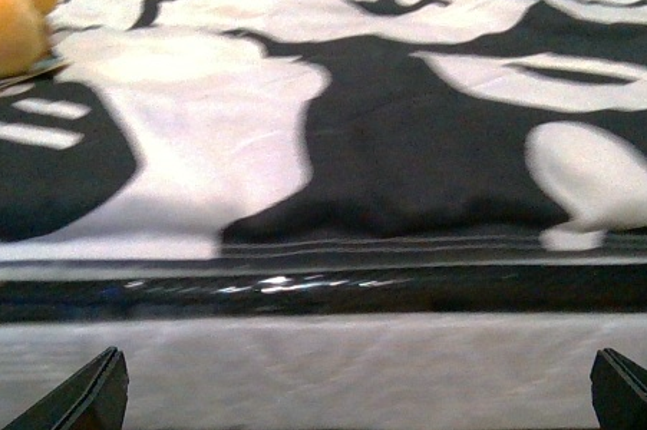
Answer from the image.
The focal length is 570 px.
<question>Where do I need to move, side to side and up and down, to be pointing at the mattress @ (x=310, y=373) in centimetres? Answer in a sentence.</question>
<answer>I'd say 0.8 cm left and 6.0 cm down.</answer>
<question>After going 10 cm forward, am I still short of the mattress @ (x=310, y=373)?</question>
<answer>no</answer>
